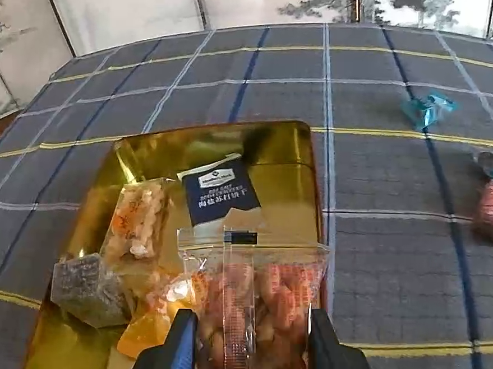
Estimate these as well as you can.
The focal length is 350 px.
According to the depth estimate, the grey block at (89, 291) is 7.3 in from the camera.
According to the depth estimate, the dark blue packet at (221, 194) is 10.7 in from the camera.
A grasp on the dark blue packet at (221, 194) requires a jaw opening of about 2.1 in.
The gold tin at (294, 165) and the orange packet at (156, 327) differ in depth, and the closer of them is the orange packet.
